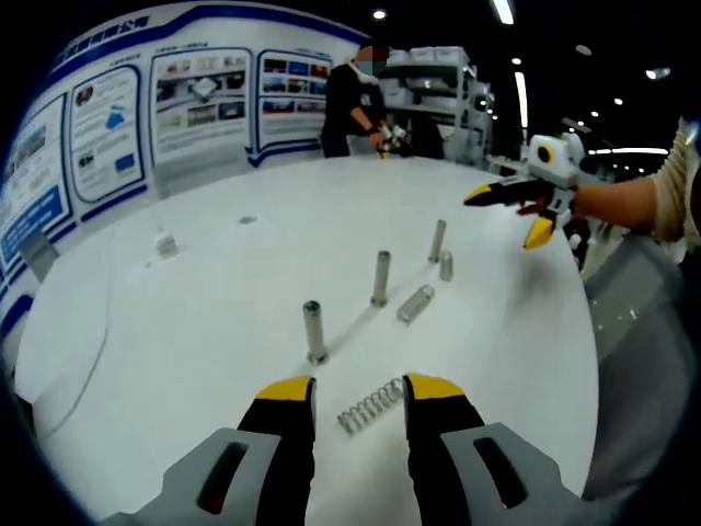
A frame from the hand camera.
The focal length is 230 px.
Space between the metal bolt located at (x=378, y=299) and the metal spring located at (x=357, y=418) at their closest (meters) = 0.08
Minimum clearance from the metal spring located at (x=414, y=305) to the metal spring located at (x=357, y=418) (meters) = 0.06
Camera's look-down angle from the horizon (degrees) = 33
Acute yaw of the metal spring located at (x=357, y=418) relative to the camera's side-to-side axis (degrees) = 37
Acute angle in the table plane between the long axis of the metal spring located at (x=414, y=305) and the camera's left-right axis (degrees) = 45
